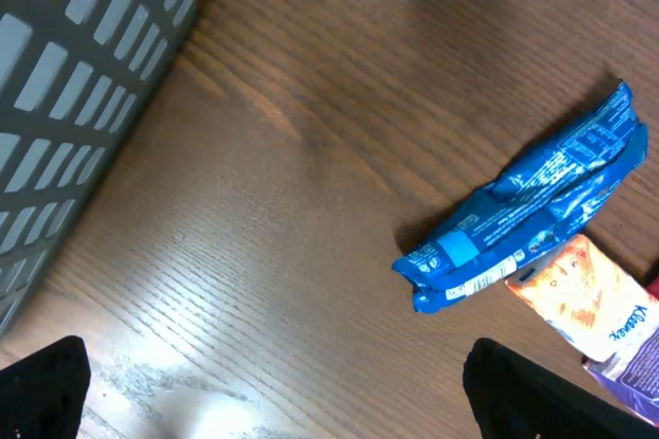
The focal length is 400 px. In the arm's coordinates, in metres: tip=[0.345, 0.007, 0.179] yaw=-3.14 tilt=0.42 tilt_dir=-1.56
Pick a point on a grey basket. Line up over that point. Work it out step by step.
Grey basket: pixel (20, 78)
Spot straight below the gripper: (272, 256)
Offset right in the image ≈ -0.085 m
Offset up in the image ≈ 0.079 m
Image right, in the arm's axes = (cos(yaw), sin(yaw)) = (cos(-3.14), sin(-3.14)) = (-1.000, -0.002)
Image up, in the arm's axes = (-sin(yaw), cos(yaw)) = (0.002, -1.000)
Move = offset right × image right + offset up × image up = -0.085 × (-1.000, -0.002) + 0.079 × (0.002, -1.000) = (0.085, -0.079) m
New position = tip + move = (0.345, 0.007) + (0.085, -0.079) = (0.430, -0.072) m
Length of the move = √(0.085² + (-0.079)²) = 0.116 m
Lined up before the move (within 0.02 m)? 0.116 ≥ 0.02, so no
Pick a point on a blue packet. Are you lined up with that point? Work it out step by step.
Blue packet: pixel (532, 207)
Spot straight below the gripper: (272, 256)
Offset right in the image ≈ 0.169 m
Offset up in the image ≈ 0.038 m
Image right, in the arm's axes = (cos(yaw), sin(yaw)) = (cos(-3.14), sin(-3.14)) = (-1.000, -0.002)
Image up, in the arm's axes = (-sin(yaw), cos(yaw)) = (0.002, -1.000)
Move = offset right × image right + offset up × image up = 0.169 × (-1.000, -0.002) + 0.038 × (0.002, -1.000) = (-0.169, -0.038) m
New position = tip + move = (0.345, 0.007) + (-0.169, -0.038) = (0.176, -0.031) m
Length of the move = √((-0.169)² + (-0.038)²) = 0.173 m
Lined up (within 0.02 m)? 0.173 ≥ 0.02, so no
